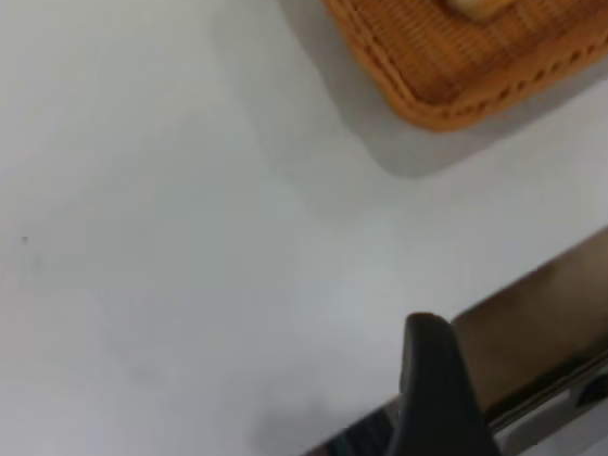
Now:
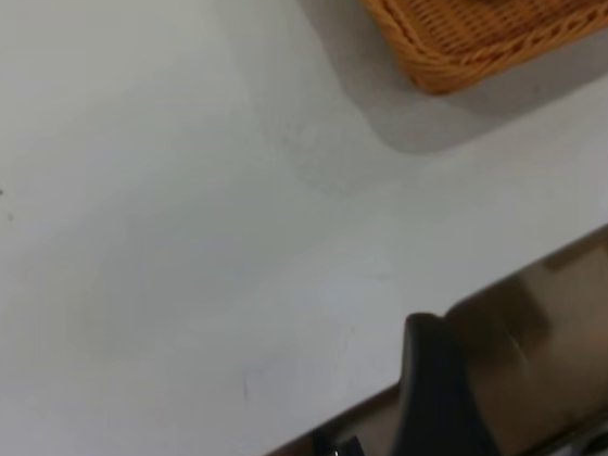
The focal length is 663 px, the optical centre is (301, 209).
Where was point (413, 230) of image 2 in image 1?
[413, 266]
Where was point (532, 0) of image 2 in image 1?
[520, 16]
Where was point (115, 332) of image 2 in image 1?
[147, 384]
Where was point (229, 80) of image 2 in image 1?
[230, 124]
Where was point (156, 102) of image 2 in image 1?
[162, 152]
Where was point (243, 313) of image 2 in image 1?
[262, 357]
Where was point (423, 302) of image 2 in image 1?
hidden
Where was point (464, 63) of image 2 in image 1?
[453, 115]
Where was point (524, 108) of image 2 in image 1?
[515, 132]
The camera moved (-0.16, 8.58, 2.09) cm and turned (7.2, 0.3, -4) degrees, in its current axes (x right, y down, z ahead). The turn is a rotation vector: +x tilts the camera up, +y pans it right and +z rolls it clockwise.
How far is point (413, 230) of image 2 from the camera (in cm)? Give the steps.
Match in image 1: (413, 266)
Lens distortion: small
Corrected for the turn = (413, 266) rotated by (-7.2, -0.3, 4) degrees = (404, 359)
Shift in y = 359 - 230 = 129 px
Pixels from centre = 359 - 209 = 150 px
Depth = (focal length × move down - pixels from centre × move ahead) / shift = (663 × 8.58 - 150 × 2.09) / 129 = (5688.54 - 313.5) / 129 = 5375.04 / 129 = 41.7 cm
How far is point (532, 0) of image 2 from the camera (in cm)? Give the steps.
Match in image 1: (520, 16)
Lens distortion: small
Corrected for the turn = (520, 16) rotated by (-7.2, -0.3, 4) degrees = (520, 119)
Shift in y = 119 - 0 = 119 px
Pixels from centre = 119 - 209 = -90 px
Depth = (focal length × move down - pixels from centre × move ahead) / shift = (663 × 8.58 - (-90) × 2.09) / 119 = (5688.54 - (-188.1)) / 119 = 5876.64 / 119 = 49.4 cm
